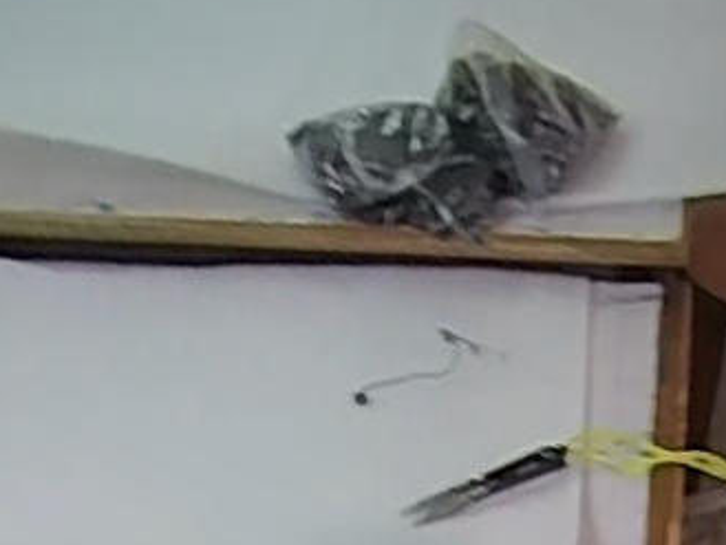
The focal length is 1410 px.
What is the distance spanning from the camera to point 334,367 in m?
0.841

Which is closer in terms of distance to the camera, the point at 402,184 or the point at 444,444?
the point at 444,444

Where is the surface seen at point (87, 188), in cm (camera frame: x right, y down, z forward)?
(-19.0, -5.8, 100.0)

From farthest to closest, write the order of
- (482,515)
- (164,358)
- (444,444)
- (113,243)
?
(113,243)
(164,358)
(444,444)
(482,515)

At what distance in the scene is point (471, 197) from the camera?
0.937 metres

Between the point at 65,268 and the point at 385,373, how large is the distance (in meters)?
0.251

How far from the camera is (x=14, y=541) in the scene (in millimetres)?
739

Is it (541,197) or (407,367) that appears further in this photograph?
(541,197)

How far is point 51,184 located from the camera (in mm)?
1011

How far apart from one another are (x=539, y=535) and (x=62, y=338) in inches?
13.97

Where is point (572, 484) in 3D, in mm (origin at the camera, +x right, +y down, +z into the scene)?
(111, 112, 735)

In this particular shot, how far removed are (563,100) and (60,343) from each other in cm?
37.3

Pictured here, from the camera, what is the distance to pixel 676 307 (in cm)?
93.6

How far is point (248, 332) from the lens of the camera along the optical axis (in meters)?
0.897

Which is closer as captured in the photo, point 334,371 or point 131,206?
point 334,371

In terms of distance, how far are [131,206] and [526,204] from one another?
10.75 inches

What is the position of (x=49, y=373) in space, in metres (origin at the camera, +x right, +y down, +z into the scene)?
(-0.188, 0.062, 0.864)

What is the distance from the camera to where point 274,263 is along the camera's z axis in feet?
3.108

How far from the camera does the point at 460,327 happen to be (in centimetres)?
87.6

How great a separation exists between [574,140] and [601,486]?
0.310 metres

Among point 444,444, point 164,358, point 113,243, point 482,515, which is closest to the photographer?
point 482,515

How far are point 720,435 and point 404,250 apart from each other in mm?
551

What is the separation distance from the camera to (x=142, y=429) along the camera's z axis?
2.693ft
